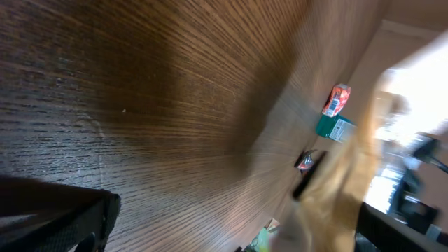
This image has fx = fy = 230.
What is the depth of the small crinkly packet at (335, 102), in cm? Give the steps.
Physical span ≈ 7.5 cm
Opposite edges: (329, 116), (344, 85)
Span in the image = √((344 - 329)² + (116 - 85)²) = 34 px
Distance from the camera = focal length · physical span / span in the image = 230 · 7.5 / 34 = 50.7 cm
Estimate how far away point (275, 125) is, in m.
0.26
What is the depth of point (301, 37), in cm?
19.8
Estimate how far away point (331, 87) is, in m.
0.48
